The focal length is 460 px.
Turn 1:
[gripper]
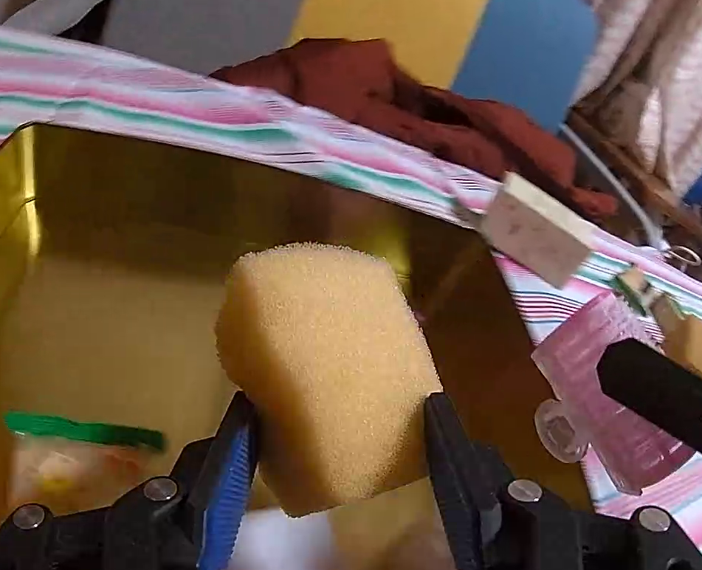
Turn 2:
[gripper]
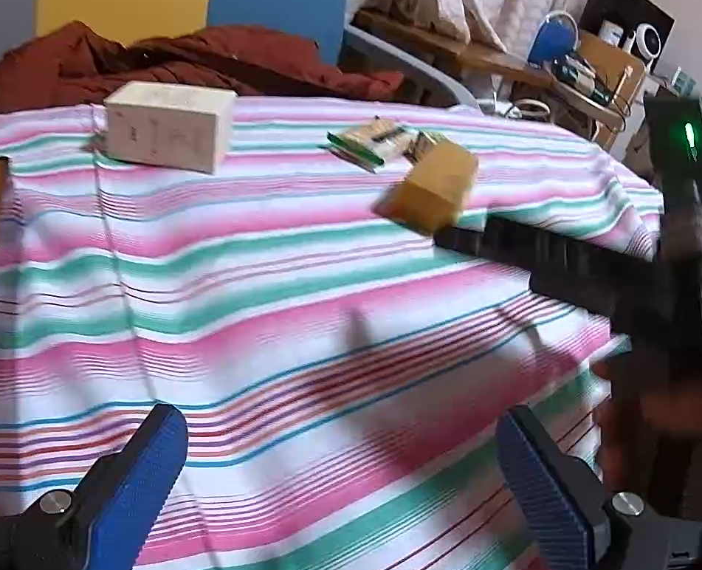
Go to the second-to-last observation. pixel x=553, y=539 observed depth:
0.066 m
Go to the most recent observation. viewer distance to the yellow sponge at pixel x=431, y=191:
0.336 m
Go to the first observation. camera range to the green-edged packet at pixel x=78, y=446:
0.123 m
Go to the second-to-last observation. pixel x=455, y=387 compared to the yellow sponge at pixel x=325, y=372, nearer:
the yellow sponge at pixel x=325, y=372
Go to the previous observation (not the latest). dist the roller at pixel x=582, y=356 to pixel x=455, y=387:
0.132 m
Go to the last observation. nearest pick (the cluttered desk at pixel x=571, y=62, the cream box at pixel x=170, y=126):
the cream box
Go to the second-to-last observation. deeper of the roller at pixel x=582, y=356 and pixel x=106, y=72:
pixel x=106, y=72
